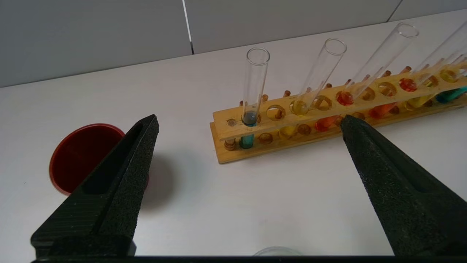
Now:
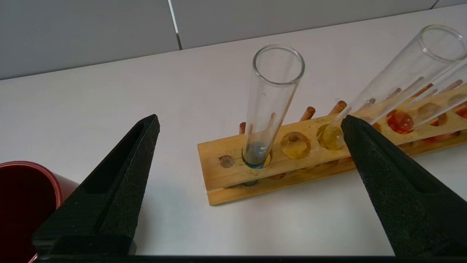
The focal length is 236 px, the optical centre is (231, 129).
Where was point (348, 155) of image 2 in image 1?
[310, 120]
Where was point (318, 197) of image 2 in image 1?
[296, 158]
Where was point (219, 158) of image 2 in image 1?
[227, 120]
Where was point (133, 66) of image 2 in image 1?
[156, 67]
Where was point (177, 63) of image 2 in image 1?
[190, 65]
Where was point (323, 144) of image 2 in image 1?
[293, 112]
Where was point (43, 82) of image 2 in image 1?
[88, 79]
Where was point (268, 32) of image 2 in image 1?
[259, 40]
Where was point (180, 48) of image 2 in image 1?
[192, 53]
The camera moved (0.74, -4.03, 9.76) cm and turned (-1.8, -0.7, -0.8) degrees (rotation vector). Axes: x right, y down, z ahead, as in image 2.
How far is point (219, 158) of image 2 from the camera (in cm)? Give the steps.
Match in image 1: (227, 120)
Lens distortion: small
Without the rotation = (227, 120) rotated by (1.8, 0.7, 0.8) degrees = (230, 113)
Parallax in y = 113 - 158 = -45 px
Pixels from centre = 113 - 129 = -16 px
Depth = (focal length × move down - pixels from centre × move ahead) / parallax = (236 × (-4.03) - (-16) × 9.76) / (-45) = (-951.08 - (-156.16)) / (-45) = -794.92 / (-45) = 17.7 cm
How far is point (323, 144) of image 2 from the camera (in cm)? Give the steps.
Match in image 1: (293, 112)
Lens distortion: small
Without the rotation = (293, 112) rotated by (1.8, 0.7, 0.8) degrees = (297, 105)
Parallax in y = 105 - 144 = -39 px
Pixels from centre = 105 - 129 = -24 px
Depth = (focal length × move down - pixels from centre × move ahead) / parallax = (236 × (-4.03) - (-24) × 9.76) / (-39) = (-951.08 - (-234.24)) / (-39) = -716.84 / (-39) = 18.4 cm
